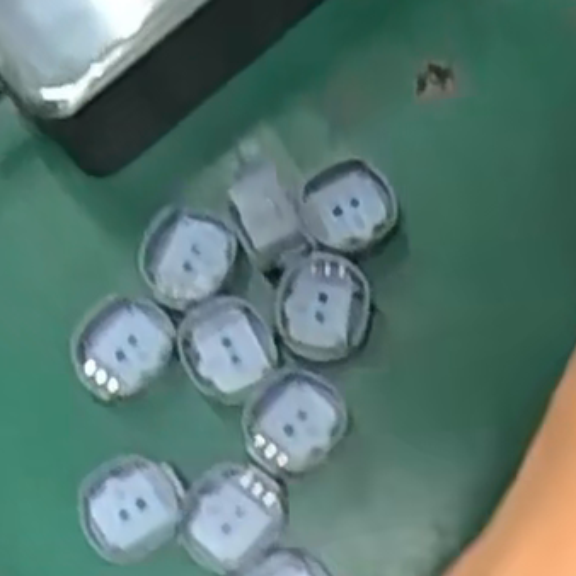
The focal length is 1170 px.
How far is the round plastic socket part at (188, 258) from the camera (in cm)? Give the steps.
Endpoints: (181, 207), (181, 311)
True size: about 2.9 cm
Size in pixels = 311 - 207 = 104 px
Depth = focal length * true size / size in pixels = 1170 * 2.9 / 104 = 32.6 cm
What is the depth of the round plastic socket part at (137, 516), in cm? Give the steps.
Endpoints: (131, 454), (131, 563)
True size: about 3.0 cm
Size in pixels = 563 - 454 = 109 px
Depth = focal length * true size / size in pixels = 1170 * 3.0 / 109 = 32.2 cm
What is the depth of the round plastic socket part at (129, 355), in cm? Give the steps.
Endpoints: (113, 294), (113, 400)
True size: about 3.0 cm
Size in pixels = 400 - 294 = 106 px
Depth = focal length * true size / size in pixels = 1170 * 3.0 / 106 = 33.1 cm
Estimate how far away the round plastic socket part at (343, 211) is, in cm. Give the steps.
Endpoints: (301, 206), (398, 206)
True size: about 2.8 cm
Size in pixels = 398 - 301 = 97 px
Depth = focal length * true size / size in pixels = 1170 * 2.8 / 97 = 33.8 cm
